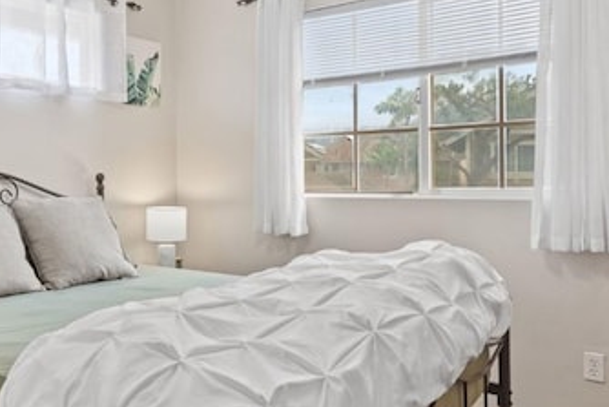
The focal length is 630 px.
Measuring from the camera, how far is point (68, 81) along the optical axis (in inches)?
138

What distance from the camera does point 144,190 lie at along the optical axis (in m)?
4.21

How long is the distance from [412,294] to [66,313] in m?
1.21

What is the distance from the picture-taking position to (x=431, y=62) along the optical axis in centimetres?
355

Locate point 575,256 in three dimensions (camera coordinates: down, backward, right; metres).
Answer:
(0.24, -3.20, 1.24)

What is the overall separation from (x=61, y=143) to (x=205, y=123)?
3.54ft

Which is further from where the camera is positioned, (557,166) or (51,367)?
(557,166)

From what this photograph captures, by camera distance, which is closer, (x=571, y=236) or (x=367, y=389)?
(x=367, y=389)

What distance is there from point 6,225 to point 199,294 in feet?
4.72

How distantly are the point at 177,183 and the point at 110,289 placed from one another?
182 centimetres

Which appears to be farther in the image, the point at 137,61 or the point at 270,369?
the point at 137,61

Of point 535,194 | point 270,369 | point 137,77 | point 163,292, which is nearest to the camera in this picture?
point 270,369

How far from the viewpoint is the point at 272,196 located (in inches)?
152

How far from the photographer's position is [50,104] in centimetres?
349

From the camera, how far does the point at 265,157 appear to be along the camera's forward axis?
3.90 metres

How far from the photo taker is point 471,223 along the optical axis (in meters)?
3.45

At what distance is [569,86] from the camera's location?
3.05 meters

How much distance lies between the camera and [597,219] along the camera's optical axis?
300cm

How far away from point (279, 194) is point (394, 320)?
2.26m

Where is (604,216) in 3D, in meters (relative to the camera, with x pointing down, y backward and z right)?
(0.05, -3.00, 1.28)

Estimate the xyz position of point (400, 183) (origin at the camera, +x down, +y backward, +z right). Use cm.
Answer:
(-12, -372, 52)

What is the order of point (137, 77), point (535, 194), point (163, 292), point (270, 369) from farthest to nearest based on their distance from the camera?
point (137, 77), point (535, 194), point (163, 292), point (270, 369)

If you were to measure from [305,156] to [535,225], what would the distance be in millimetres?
1393
